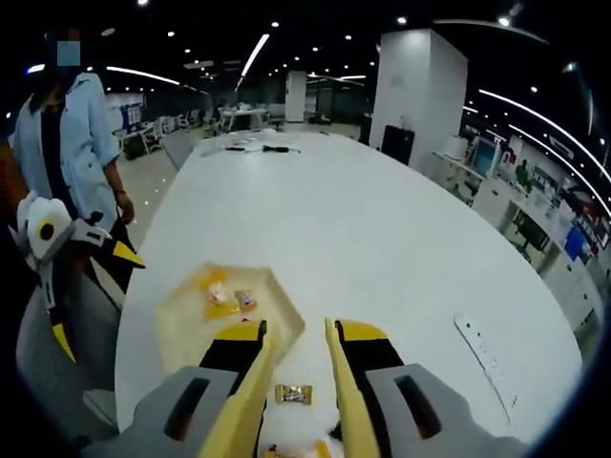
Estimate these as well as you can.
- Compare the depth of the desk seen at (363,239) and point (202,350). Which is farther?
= desk seen at (363,239)
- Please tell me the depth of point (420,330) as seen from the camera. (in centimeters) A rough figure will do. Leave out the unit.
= 26
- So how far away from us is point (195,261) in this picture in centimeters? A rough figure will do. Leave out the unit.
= 36
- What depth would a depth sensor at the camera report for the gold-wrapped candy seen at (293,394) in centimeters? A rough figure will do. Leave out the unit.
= 19
